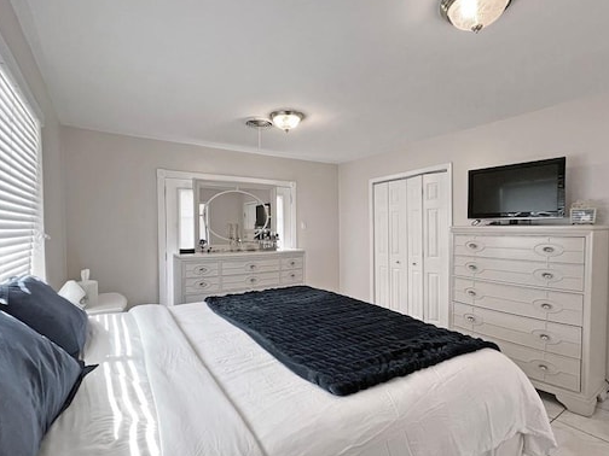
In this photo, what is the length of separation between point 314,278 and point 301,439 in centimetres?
408

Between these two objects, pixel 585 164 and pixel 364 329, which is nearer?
pixel 364 329

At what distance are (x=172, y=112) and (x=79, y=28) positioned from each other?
1216 mm

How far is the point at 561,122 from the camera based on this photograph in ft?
9.17

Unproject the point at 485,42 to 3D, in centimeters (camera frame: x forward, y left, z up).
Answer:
(187, -102, 105)

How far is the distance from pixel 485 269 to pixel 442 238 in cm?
99

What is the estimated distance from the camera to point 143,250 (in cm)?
376

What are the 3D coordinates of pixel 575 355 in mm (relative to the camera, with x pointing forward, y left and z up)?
(2301, -1960, -924)

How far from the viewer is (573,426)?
2129mm

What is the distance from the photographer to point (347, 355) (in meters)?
1.43

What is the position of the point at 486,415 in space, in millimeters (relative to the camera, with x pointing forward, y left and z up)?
(1241, -709, -734)

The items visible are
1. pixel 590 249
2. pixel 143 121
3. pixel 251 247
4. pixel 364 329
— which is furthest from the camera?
pixel 251 247

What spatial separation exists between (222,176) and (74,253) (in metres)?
1.79

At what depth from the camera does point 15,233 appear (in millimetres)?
1838

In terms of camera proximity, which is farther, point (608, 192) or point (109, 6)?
point (608, 192)

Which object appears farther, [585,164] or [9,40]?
[585,164]

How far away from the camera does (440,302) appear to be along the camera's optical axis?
12.6 feet

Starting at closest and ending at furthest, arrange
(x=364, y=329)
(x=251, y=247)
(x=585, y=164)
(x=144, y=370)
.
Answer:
(x=144, y=370)
(x=364, y=329)
(x=585, y=164)
(x=251, y=247)

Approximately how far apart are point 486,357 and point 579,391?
155 cm

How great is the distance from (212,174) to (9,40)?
257 centimetres

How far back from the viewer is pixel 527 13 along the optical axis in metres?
1.62

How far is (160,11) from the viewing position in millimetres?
1638

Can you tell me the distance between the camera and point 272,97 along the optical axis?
264cm
